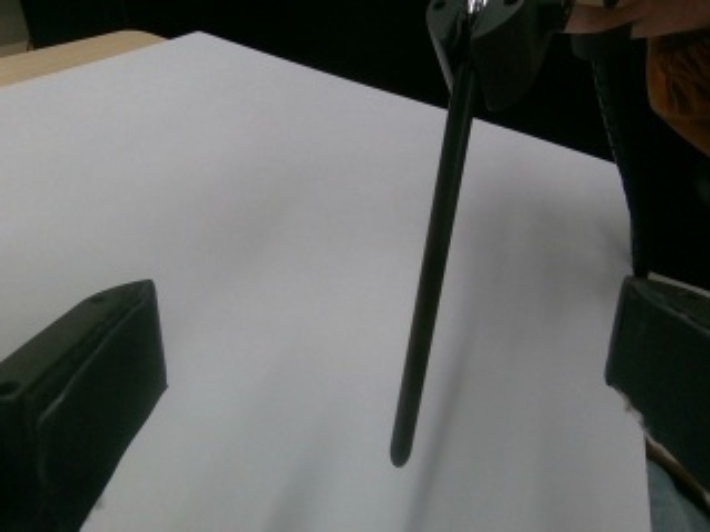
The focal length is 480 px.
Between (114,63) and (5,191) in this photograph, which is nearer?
(5,191)

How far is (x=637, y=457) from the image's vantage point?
22.0 cm

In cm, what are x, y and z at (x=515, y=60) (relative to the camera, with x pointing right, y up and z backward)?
(3.6, 4.6, -10.8)

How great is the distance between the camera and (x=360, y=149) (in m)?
0.402

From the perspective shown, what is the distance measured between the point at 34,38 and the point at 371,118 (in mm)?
1118

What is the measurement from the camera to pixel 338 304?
0.258m

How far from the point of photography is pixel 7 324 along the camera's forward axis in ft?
0.679

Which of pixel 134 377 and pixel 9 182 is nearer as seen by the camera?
pixel 134 377

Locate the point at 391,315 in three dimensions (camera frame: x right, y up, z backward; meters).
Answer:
(0.019, -0.027, -0.260)

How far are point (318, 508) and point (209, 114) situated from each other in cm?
33.3

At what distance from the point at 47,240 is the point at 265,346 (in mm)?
136

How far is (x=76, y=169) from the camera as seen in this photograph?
1.004ft

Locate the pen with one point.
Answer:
(433,275)

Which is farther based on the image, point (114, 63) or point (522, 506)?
point (114, 63)

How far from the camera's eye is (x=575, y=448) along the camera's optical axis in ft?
0.712

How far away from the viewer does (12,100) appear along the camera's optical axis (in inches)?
14.03

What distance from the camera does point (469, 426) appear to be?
0.708ft

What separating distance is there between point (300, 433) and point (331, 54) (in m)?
1.000
